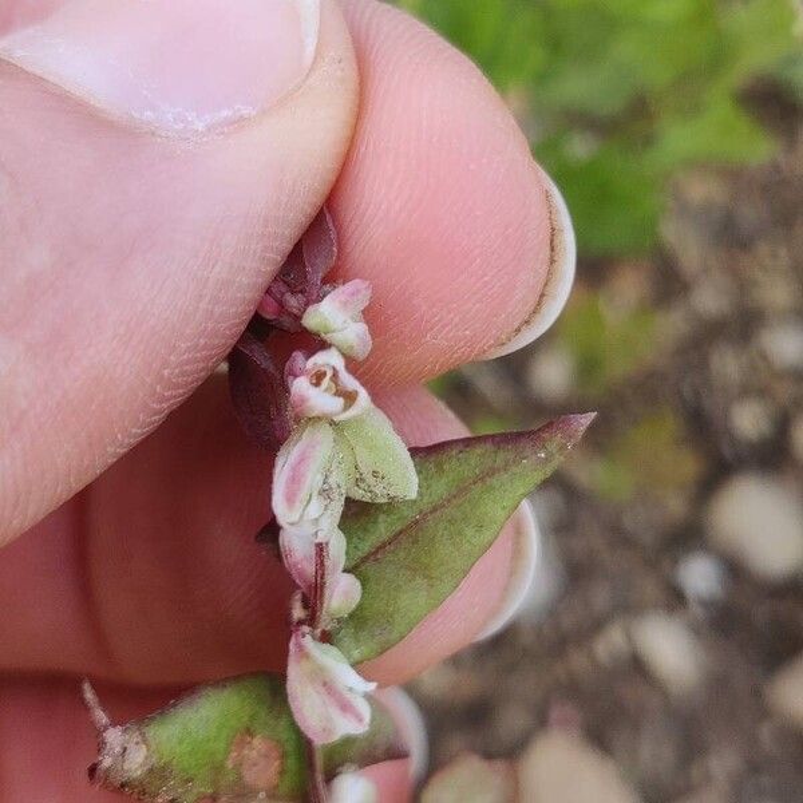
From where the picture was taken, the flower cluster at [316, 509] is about 9.0 centimetres away.
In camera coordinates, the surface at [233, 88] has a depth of 10.2 centimetres.
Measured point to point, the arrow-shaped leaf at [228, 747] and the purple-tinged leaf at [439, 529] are 1.5 centimetres apart.
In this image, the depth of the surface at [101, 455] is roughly 10.4 centimetres.
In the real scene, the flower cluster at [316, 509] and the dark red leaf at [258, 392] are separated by 1.1 centimetres, point to point.
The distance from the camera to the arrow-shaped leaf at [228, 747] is 9.3 centimetres.
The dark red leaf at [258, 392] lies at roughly 9.8 centimetres from the camera.
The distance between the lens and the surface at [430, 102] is 10.9 centimetres.
